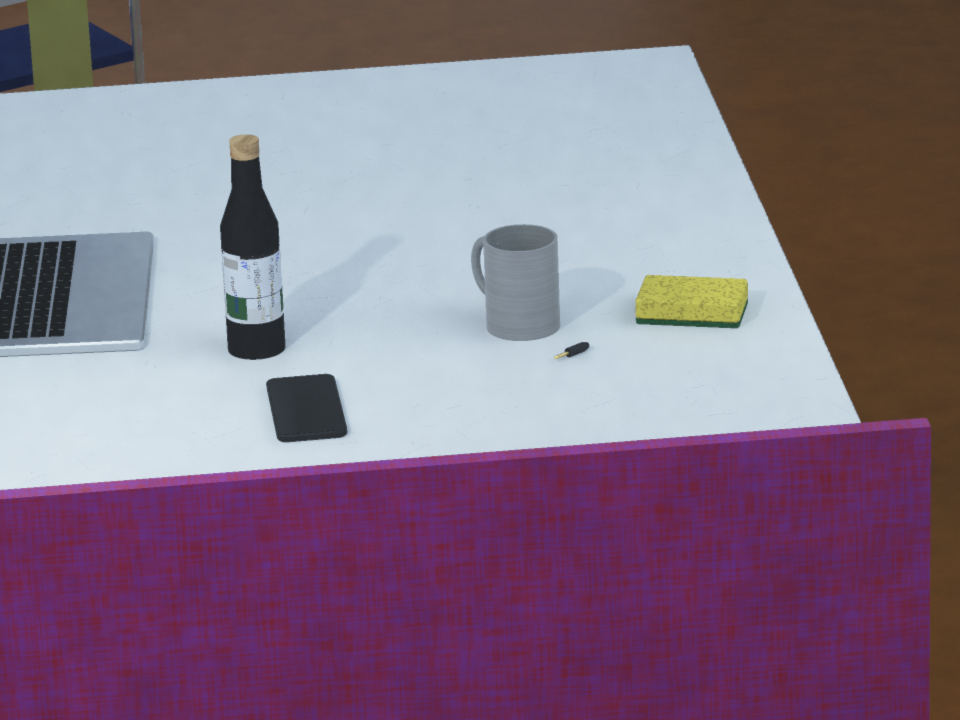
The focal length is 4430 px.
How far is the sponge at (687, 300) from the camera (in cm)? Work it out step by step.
Physical size ≈ 11.5 cm
Edge pixels: (636, 299), (747, 303)
Size in the image = sqrt((747 - 636)^2 + (303 - 299)^2) = 111 px
Distance from the camera = focal length * physical size / size in the image = 4430 * 11.5 / 111 = 459.0 cm
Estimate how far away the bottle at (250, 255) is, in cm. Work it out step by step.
Physical size ≈ 23.7 cm
Edge pixels: (243, 134), (257, 359)
Size in the image = sqrt((257 - 243)^2 + (359 - 134)^2) = 225 px
Distance from the camera = focal length * physical size / size in the image = 4430 * 23.7 / 225 = 466.6 cm
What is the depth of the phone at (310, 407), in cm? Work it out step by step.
Physical size ≈ 6.9 cm
Edge pixels: (271, 411), (340, 404)
Size in the image = sqrt((340 - 271)^2 + (411 - 404)^2) = 69 px
Distance from the camera = focal length * physical size / size in the image = 4430 * 6.9 / 69 = 443.0 cm
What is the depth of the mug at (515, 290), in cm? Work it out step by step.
Physical size ≈ 12.4 cm
Edge pixels: (513, 225), (517, 340)
Size in the image = sqrt((517 - 513)^2 + (340 - 225)^2) = 115 px
Distance from the camera = focal length * physical size / size in the image = 4430 * 12.4 / 115 = 477.7 cm
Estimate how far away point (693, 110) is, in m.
5.188
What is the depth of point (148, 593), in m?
4.038
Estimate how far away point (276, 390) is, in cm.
447.1
